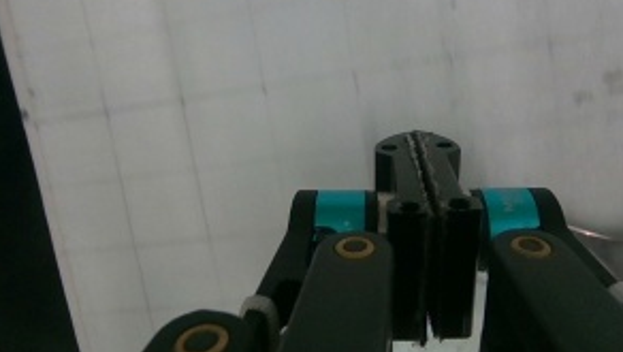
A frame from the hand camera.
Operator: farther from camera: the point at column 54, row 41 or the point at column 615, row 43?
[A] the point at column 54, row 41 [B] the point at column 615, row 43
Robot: [A] the point at column 54, row 41
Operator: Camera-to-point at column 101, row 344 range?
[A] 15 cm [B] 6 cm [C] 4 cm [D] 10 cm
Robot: [A] 15 cm
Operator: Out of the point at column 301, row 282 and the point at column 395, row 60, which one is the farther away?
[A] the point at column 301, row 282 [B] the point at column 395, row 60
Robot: [B] the point at column 395, row 60
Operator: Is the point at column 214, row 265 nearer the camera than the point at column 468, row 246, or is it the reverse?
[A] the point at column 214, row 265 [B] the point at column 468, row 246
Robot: [B] the point at column 468, row 246
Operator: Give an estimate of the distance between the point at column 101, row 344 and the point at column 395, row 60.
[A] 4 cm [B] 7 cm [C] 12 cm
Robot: [C] 12 cm
